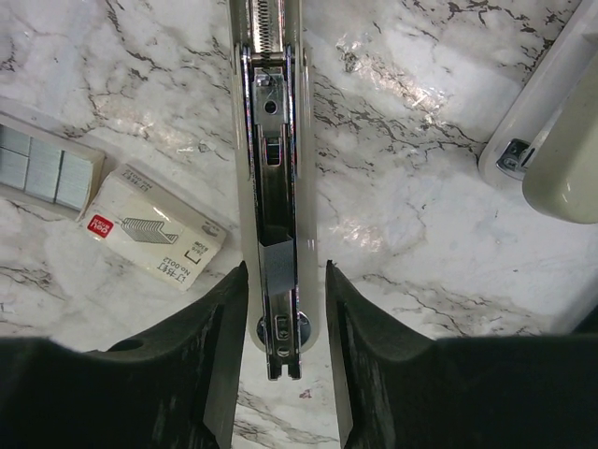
With the gripper as reference, the box at x=144, y=224 sits to the left.
